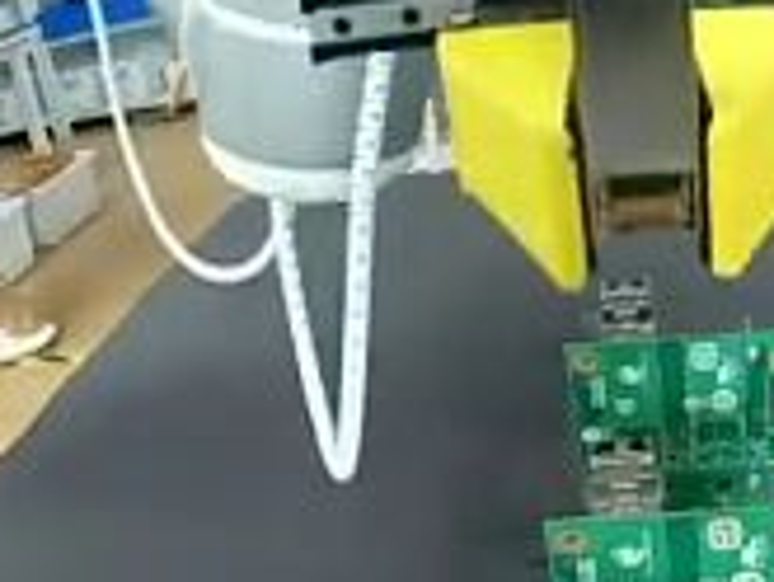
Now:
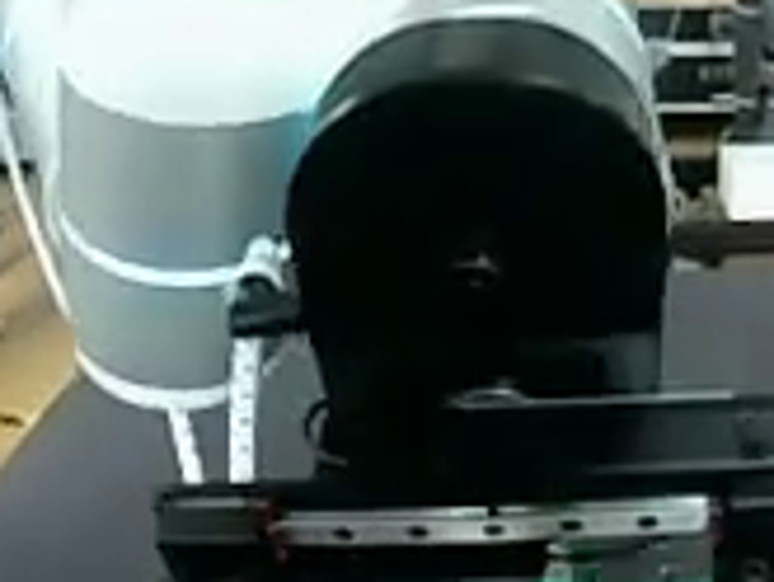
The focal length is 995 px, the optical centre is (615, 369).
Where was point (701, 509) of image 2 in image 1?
moved
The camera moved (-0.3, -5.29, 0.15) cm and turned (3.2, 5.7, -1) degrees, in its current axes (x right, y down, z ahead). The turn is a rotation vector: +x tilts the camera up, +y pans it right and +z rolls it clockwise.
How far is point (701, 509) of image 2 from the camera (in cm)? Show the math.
Same point in image 1: it moved, so can't triangulate
Depth by eye ≈ 17.8 cm
